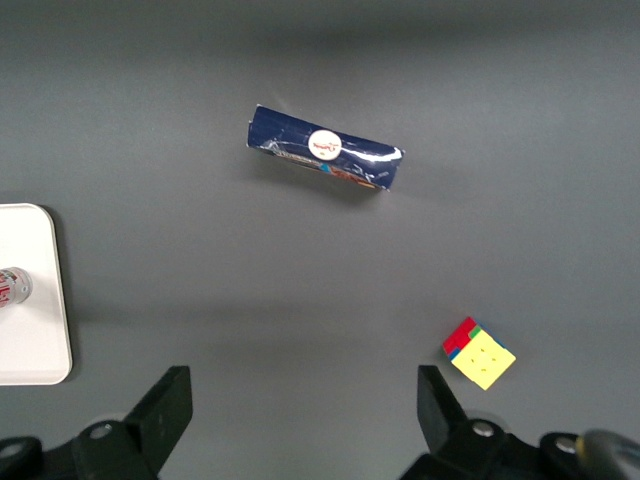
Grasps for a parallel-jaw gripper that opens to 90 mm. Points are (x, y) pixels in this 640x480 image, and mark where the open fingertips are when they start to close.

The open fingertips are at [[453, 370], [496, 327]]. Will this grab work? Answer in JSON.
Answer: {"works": true}

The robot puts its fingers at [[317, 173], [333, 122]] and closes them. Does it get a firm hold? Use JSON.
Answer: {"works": true}

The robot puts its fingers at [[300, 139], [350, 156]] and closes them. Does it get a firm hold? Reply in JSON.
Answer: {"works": false, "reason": "too_narrow"}

